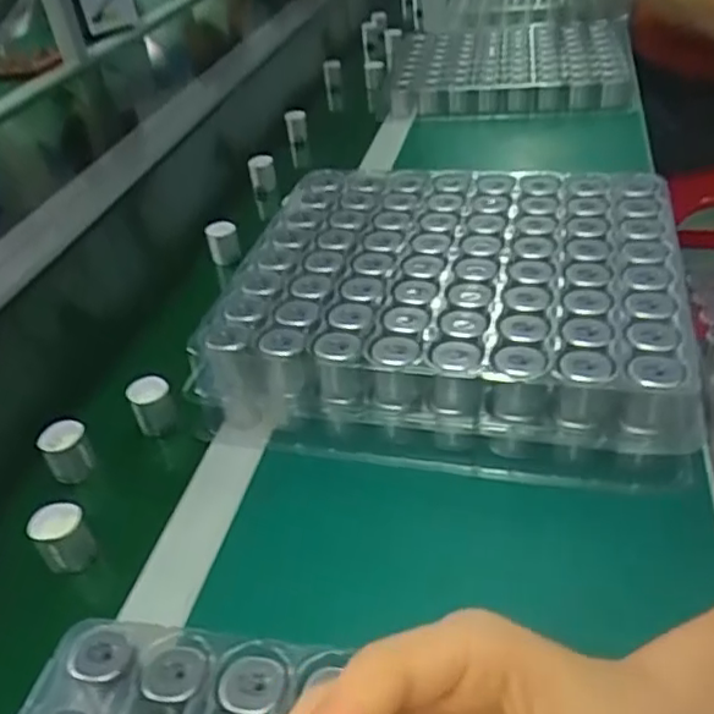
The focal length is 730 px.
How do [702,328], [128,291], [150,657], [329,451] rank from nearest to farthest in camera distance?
[150,657], [329,451], [702,328], [128,291]

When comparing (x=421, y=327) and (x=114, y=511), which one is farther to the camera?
(x=114, y=511)

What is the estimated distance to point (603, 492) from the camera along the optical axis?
0.472 meters

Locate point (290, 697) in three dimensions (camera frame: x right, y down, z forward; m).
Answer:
(-0.031, 0.157, 0.336)

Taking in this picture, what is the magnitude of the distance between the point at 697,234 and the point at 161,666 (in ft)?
5.301

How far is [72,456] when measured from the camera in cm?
52.5

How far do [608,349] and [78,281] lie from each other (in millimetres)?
1530

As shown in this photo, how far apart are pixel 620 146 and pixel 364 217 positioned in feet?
1.834

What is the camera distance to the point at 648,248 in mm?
560

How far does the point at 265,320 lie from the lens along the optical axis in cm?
52.2

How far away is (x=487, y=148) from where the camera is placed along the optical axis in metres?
1.092

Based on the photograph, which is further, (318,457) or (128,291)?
(128,291)

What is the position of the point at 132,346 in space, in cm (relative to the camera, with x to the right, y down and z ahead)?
(-55.8, -2.6, 181.2)

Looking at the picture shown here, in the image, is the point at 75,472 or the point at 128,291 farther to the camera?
the point at 128,291

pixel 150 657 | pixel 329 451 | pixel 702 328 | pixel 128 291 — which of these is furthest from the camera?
pixel 128 291

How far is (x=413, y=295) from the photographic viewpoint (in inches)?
20.96

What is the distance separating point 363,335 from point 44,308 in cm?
143.0

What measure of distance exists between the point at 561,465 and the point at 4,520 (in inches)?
44.20

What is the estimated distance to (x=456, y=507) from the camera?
50.1cm

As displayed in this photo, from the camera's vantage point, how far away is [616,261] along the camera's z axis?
54.0 centimetres

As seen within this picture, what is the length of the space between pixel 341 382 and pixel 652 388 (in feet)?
0.637

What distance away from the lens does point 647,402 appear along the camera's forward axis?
0.432m

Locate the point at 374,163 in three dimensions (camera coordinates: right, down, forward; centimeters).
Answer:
(2.8, -30.8, 115.9)
